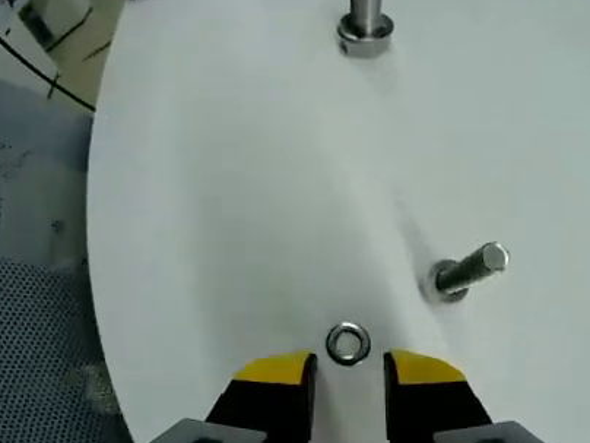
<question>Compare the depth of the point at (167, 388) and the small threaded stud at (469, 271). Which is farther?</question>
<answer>The farther one is the point at (167, 388).</answer>
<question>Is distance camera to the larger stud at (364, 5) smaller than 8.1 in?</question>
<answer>yes</answer>
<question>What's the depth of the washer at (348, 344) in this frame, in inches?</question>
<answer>Around 5.0 in.</answer>
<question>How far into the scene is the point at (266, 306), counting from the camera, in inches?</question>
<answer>That's 5.5 in.</answer>
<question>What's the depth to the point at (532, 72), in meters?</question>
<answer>Roughly 0.152 m.</answer>
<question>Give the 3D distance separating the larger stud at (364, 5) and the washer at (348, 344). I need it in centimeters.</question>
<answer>About 18.3 cm apart.</answer>
